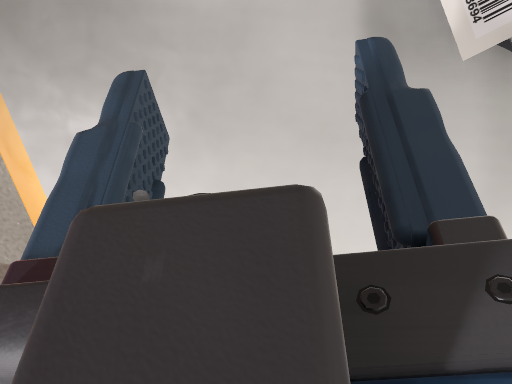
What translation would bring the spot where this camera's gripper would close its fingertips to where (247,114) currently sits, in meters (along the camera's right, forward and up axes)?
(-0.006, 0.187, 0.023)

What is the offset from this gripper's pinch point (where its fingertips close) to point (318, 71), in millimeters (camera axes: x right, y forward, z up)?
(43, 171, 50)

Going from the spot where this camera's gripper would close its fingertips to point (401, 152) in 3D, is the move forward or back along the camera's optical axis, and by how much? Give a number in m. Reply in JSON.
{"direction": "back", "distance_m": 0.051}

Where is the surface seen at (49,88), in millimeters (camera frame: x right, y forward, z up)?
(-146, 341, 73)

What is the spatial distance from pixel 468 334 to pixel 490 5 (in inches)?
8.63

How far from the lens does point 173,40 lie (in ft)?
1.05

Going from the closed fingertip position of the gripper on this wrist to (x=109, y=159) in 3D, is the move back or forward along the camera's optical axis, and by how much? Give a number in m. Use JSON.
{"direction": "back", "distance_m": 0.036}

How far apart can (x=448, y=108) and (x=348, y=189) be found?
0.296ft

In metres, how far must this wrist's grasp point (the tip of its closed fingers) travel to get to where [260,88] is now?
0.18

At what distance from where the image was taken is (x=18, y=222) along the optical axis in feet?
4.28

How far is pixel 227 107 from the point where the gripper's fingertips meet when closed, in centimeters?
18.9

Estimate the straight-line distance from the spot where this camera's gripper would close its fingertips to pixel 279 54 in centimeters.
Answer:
17.8

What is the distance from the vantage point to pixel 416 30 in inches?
12.24

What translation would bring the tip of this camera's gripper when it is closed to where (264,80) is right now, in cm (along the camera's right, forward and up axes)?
(0.6, 17.5, 4.5)

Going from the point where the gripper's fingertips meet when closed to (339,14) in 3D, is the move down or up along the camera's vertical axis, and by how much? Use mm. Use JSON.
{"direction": "up", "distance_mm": 82}

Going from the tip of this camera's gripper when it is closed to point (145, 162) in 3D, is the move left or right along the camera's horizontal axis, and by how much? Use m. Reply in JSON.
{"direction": "left", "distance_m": 0.032}

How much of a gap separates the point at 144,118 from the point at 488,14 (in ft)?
0.61

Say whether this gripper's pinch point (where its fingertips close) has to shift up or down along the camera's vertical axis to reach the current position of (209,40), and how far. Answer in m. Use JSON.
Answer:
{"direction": "up", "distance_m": 0.069}

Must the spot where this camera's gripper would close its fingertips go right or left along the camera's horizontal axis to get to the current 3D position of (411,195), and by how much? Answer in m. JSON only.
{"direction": "right", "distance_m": 0.031}

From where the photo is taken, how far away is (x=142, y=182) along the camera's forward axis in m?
0.14
